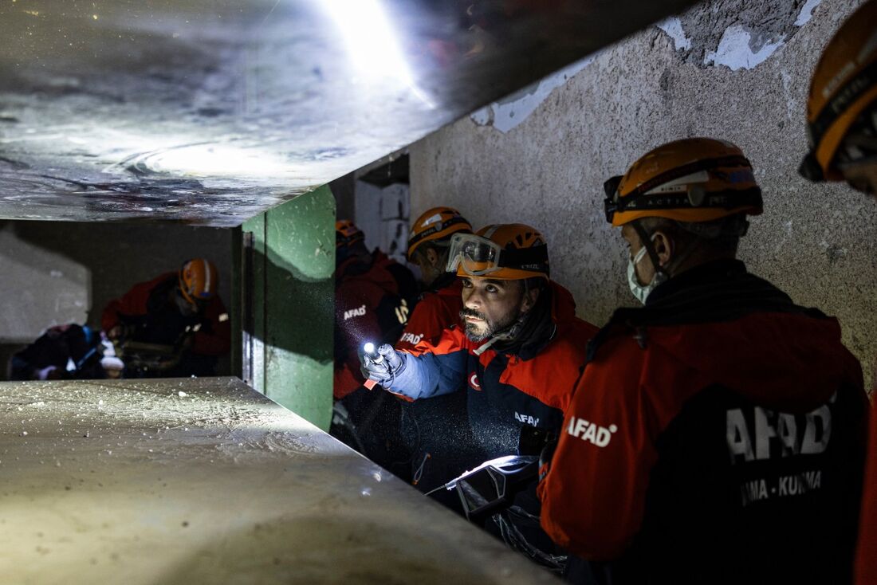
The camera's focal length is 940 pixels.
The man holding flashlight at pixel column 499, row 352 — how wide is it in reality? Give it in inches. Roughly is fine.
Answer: Roughly 22 inches.
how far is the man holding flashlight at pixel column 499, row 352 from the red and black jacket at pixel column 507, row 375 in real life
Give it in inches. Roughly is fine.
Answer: About 3 inches apart.
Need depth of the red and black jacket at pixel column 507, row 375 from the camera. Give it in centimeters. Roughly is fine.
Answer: The depth is 238 centimeters.
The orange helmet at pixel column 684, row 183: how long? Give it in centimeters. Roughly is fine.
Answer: Roughly 28 centimeters at its longest.
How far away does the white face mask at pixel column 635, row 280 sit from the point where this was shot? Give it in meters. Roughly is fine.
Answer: Roughly 1.83 meters from the viewpoint.
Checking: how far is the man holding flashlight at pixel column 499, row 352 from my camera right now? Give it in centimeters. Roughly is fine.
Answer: The camera is 243 centimeters from the man holding flashlight at pixel column 499, row 352.
